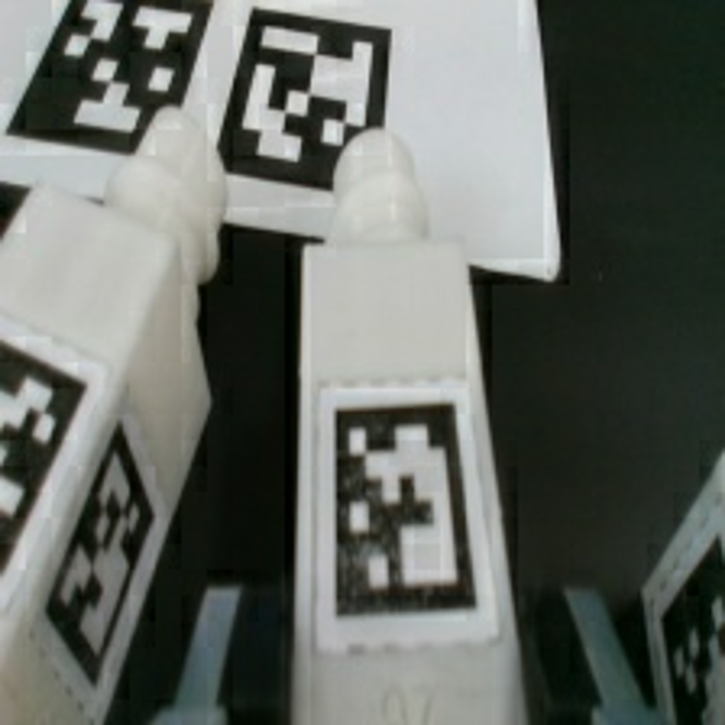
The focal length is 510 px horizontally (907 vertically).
- the surface at <179, 493> distance to camera (millimeters): 106
- the surface at <691, 357> range from camera (millimeters): 127
- depth reading for the surface at <687, 46> (millimeters): 176
- camera range to the surface at <506, 548> (millimeters): 106
- the surface at <121, 108> depth estimate (millimeters): 154
